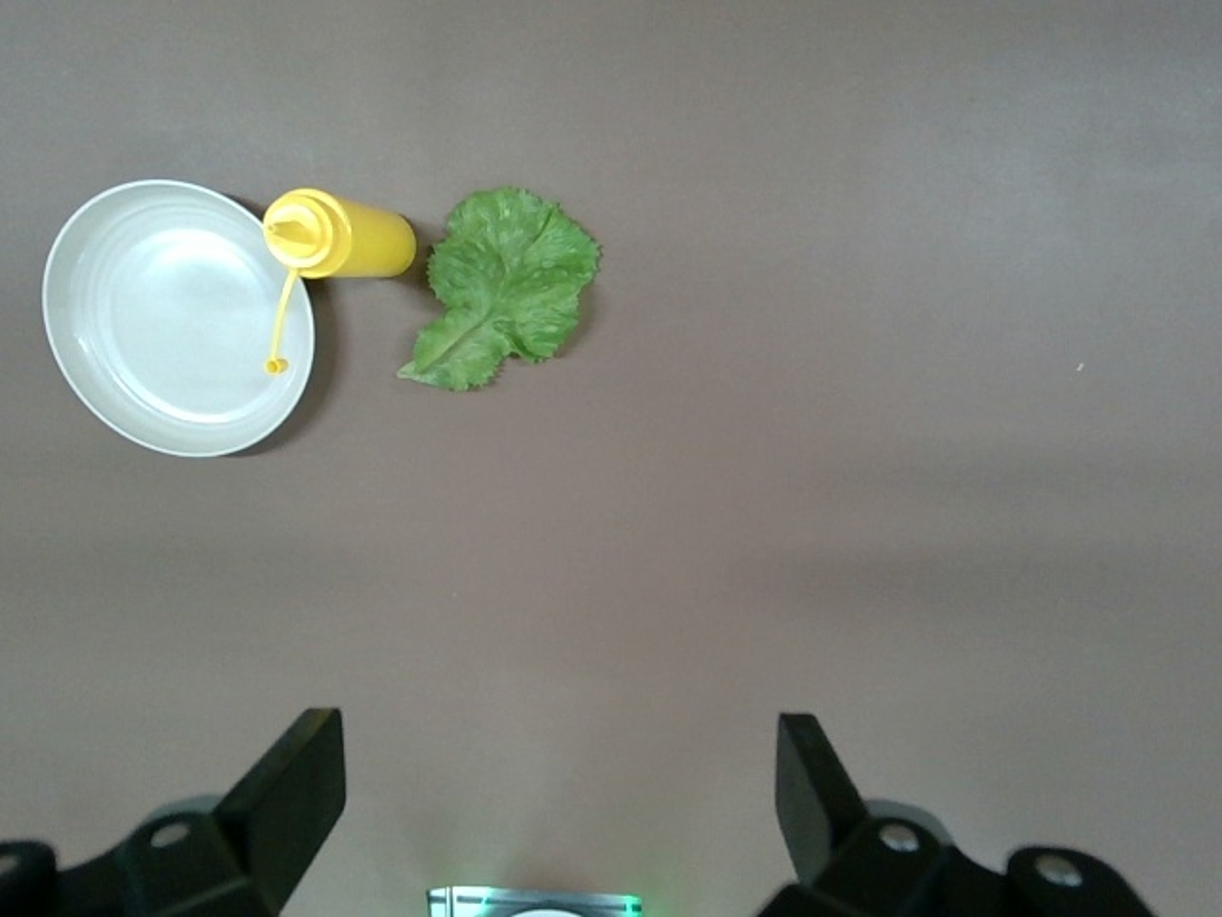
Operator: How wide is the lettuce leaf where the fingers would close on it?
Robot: Roughly 110 mm
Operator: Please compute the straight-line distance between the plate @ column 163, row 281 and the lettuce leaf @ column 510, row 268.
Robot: Roughly 262 mm
